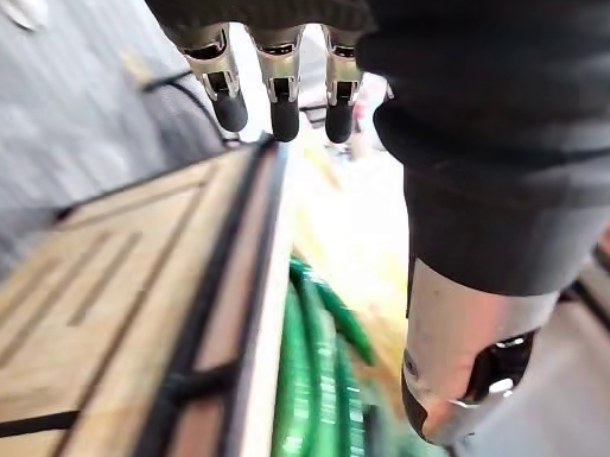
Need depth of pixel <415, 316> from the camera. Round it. Around 12 cm
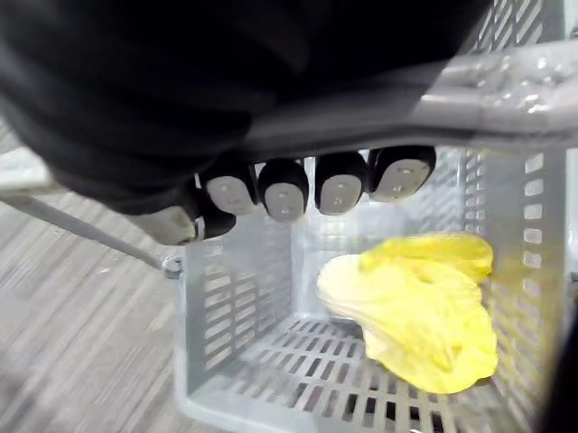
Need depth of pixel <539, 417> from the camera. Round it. Around 13 cm
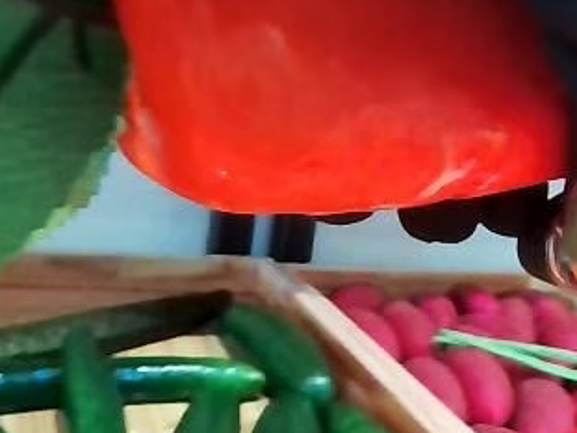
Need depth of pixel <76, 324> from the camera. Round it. Around 42 cm
